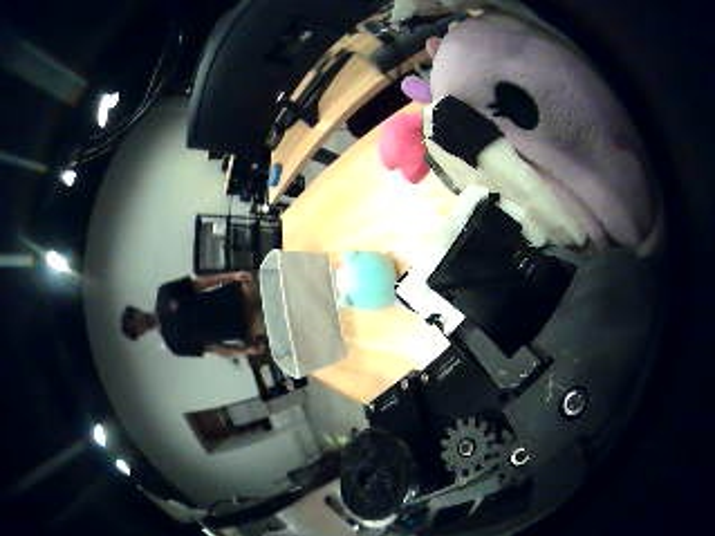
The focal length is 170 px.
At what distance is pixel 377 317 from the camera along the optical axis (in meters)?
0.387

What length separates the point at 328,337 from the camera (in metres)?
0.440

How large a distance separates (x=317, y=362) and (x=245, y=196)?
288.9 centimetres

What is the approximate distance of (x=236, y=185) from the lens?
6.736 ft

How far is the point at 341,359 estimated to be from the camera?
496 mm

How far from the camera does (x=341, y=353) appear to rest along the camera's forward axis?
459 mm

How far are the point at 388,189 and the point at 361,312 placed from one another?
0.996 feet

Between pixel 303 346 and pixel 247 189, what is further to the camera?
pixel 247 189

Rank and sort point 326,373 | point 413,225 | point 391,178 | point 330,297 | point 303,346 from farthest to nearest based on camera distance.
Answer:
point 326,373
point 330,297
point 303,346
point 391,178
point 413,225

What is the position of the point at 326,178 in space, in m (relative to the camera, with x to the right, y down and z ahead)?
(-0.105, -0.301, 0.518)

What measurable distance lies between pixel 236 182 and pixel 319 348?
2.807 metres

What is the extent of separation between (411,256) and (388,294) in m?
0.088

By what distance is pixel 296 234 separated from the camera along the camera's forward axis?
2.233ft

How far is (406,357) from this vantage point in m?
0.333

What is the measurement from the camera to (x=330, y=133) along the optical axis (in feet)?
1.377

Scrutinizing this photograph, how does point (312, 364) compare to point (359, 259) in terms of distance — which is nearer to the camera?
point (359, 259)

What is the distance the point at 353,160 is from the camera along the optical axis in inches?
16.70

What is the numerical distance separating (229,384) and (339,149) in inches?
135.25

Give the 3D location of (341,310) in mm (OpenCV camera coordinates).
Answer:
(-45, 124, 481)

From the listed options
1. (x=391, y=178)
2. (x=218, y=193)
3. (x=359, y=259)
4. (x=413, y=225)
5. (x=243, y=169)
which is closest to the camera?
(x=359, y=259)

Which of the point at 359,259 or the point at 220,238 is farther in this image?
the point at 220,238

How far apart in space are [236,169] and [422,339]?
9.325 feet

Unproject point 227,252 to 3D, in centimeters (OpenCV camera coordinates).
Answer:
(-189.1, -22.1, 206.6)
